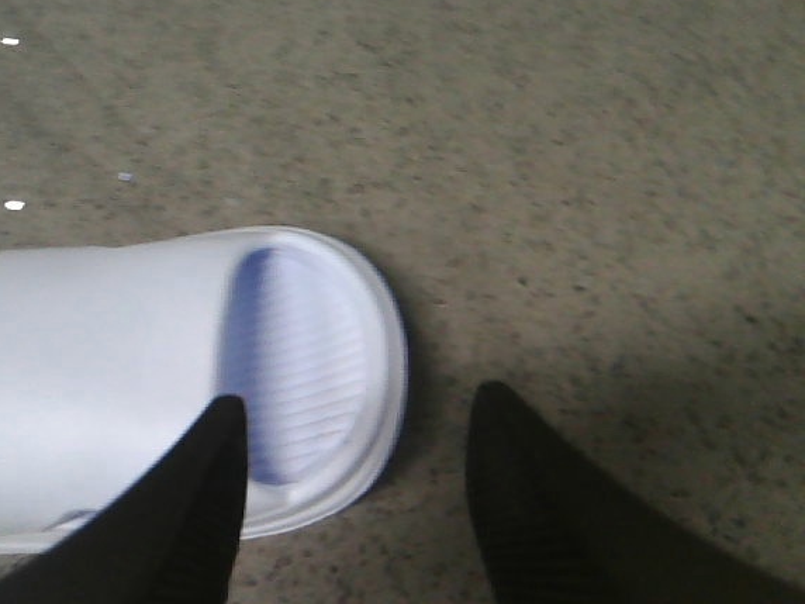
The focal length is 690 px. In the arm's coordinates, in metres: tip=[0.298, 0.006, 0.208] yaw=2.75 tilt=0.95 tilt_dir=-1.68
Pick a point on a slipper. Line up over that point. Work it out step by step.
Slipper: at (55, 382)
Spot straight below the gripper: (481, 520)
Gap right in the image ≈ -0.101 m
Gap up in the image ≈ 0.036 m
Image right, in the arm's axes = (cos(yaw), sin(yaw)) = (cos(2.75), sin(2.75)) = (-0.924, 0.382)
Image up, in the arm's axes = (-sin(yaw), cos(yaw)) = (-0.382, -0.924)
Move = gap right * image right + gap up * image up = -0.101 * (-0.924, 0.382) + 0.036 * (-0.382, -0.924) = (0.080, -0.072) m
Goal = tip + move = (0.298, 0.006) + (0.080, -0.072) = (0.378, -0.066) m
Length of the move = sqrt(0.080^2 + (-0.072)^2) = 0.108 m
Lined up before moving (within 0.02 m)? 0.108 >= 0.02, so no
